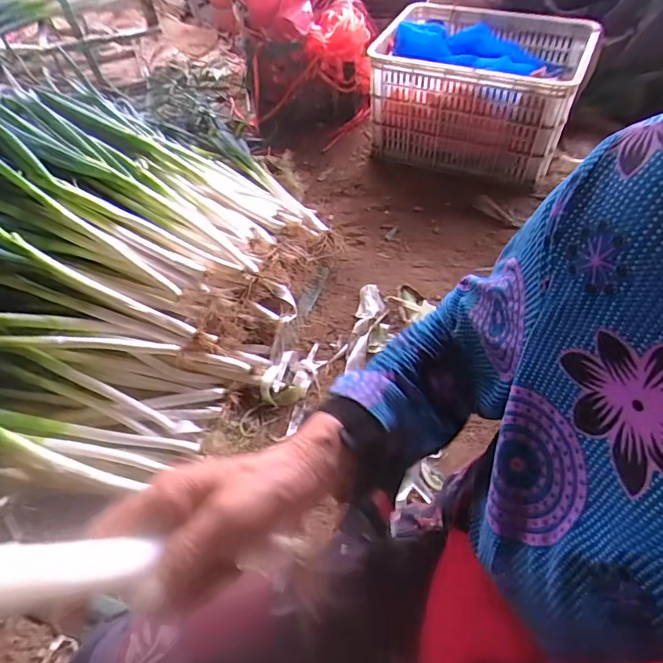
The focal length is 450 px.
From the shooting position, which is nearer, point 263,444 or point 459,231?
point 263,444

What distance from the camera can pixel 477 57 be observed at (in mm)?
1048

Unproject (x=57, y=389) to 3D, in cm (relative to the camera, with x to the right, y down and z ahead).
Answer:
(-55.2, 11.7, 91.5)

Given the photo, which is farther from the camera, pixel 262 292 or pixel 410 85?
pixel 410 85

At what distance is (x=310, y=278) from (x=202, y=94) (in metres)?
0.841

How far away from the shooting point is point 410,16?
3.657ft

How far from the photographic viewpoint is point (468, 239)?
1.151 m

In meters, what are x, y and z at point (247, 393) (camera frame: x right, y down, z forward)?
(-0.176, 0.128, 0.948)

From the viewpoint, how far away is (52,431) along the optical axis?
89.4 cm

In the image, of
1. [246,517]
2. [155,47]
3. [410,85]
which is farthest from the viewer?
[155,47]

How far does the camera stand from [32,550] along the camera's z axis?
0.681 feet

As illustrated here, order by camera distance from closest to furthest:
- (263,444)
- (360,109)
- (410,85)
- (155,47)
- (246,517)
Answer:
(246,517) < (263,444) < (410,85) < (360,109) < (155,47)

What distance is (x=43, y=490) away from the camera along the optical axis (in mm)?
838

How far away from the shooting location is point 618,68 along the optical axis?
3.632 feet

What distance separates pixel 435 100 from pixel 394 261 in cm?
40.5

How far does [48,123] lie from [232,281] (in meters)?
0.581

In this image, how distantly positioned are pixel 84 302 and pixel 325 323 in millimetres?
518

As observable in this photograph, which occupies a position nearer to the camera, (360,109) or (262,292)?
(262,292)

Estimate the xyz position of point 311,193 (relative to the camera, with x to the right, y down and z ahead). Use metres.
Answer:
(-0.056, -0.392, 1.265)

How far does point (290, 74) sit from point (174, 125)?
0.406 metres

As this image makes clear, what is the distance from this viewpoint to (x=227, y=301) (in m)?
0.966

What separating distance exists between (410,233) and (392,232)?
0.050 metres

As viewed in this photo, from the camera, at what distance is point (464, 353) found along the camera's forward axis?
1.211 ft
